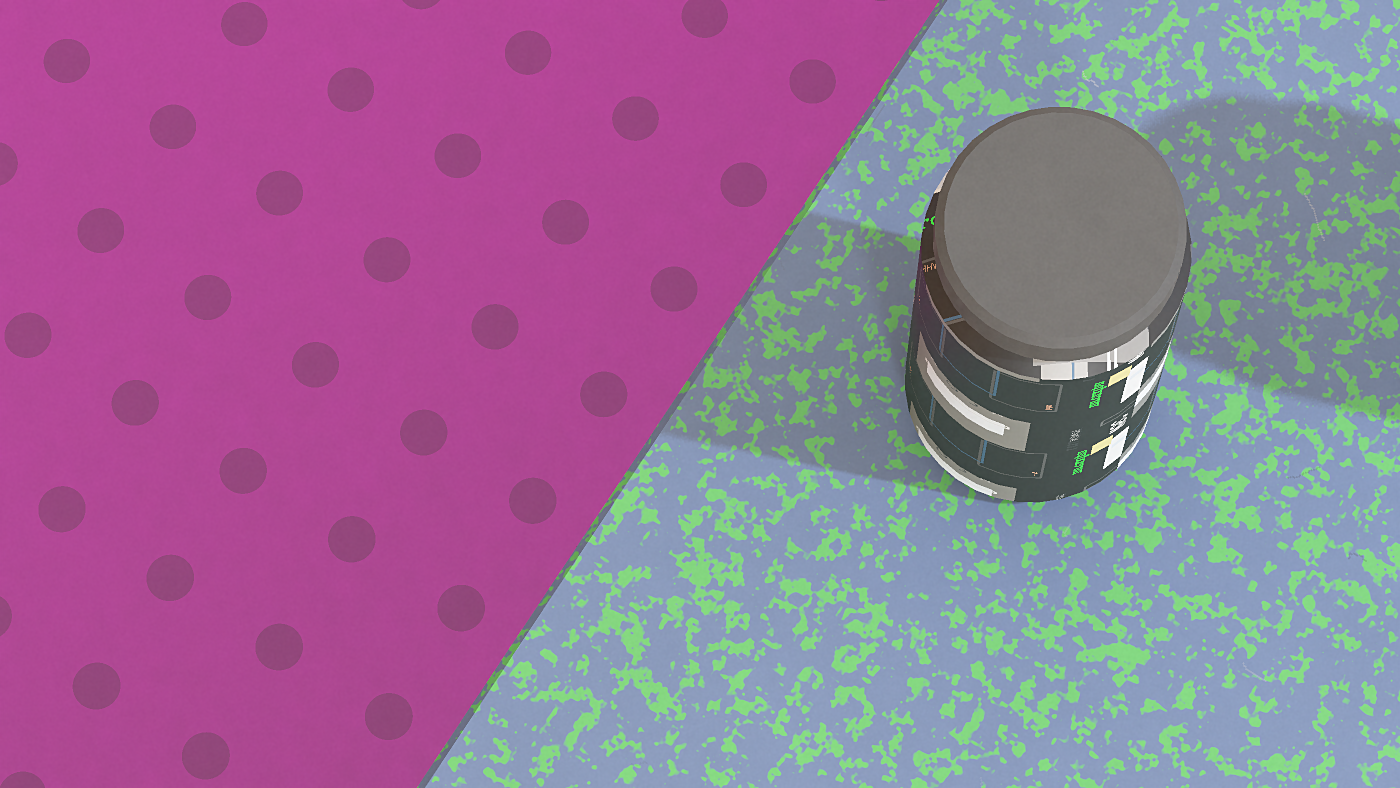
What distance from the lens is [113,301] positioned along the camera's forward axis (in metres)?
2.052

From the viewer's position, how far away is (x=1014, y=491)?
4.584 feet

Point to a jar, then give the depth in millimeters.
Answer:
(1045, 303), 1278 millimeters

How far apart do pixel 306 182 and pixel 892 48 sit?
21.7 cm

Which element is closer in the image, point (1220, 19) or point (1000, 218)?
point (1000, 218)

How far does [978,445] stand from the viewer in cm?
136.7

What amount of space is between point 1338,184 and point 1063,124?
0.541ft

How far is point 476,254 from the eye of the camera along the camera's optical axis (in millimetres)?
2056

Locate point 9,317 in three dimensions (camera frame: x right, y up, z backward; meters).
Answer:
(-0.247, 0.027, -2.051)

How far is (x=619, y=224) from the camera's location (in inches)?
81.06

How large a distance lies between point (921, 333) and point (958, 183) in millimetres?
63

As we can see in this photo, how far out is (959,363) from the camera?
4.310 feet

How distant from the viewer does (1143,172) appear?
1.285m

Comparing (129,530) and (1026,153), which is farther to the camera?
(129,530)

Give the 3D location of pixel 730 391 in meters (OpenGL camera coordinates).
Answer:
(0.008, 0.001, -1.420)

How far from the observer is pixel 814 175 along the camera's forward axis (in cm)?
206.3

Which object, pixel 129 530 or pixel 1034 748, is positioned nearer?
pixel 1034 748

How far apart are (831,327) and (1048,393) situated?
0.129 metres
